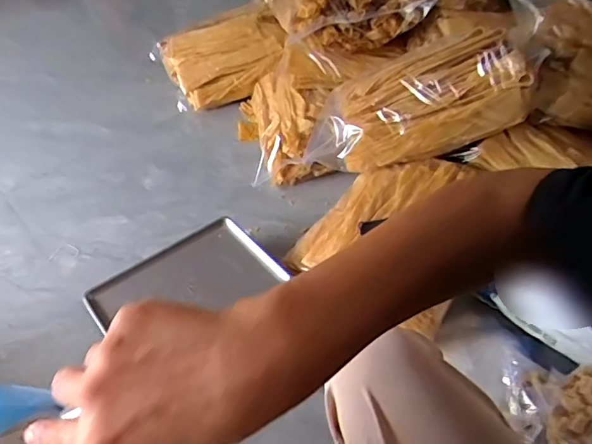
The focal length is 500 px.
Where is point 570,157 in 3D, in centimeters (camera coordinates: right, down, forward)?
(58.8, -13.9, 107.7)

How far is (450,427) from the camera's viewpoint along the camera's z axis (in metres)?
0.48

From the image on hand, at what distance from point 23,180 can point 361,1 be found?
991 mm

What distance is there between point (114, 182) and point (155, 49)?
1.848ft

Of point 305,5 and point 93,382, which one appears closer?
point 93,382

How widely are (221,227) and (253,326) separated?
2.724 feet

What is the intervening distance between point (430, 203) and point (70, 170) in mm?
1267

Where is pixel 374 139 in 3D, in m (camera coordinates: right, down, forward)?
(0.161, -0.170, 1.037)

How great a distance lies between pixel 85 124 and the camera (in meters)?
1.49

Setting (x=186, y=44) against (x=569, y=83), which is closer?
(x=569, y=83)

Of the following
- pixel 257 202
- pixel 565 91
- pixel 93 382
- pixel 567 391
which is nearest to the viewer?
pixel 93 382

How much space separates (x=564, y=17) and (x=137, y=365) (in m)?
1.13

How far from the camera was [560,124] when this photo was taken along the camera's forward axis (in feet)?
3.46

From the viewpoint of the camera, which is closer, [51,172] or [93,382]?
[93,382]

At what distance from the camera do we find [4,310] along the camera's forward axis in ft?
3.33

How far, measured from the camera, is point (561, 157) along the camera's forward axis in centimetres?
107.8

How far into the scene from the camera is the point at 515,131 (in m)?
1.03

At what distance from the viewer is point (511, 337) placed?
36.81 inches

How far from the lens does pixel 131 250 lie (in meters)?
1.16

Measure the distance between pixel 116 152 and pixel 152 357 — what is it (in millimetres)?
1264

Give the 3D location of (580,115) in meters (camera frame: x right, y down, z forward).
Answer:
(0.587, -0.220, 1.040)

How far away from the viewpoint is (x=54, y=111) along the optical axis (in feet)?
5.04

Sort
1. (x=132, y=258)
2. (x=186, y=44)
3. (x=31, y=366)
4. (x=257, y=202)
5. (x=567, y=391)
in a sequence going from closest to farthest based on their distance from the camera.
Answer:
1. (x=567, y=391)
2. (x=31, y=366)
3. (x=132, y=258)
4. (x=257, y=202)
5. (x=186, y=44)
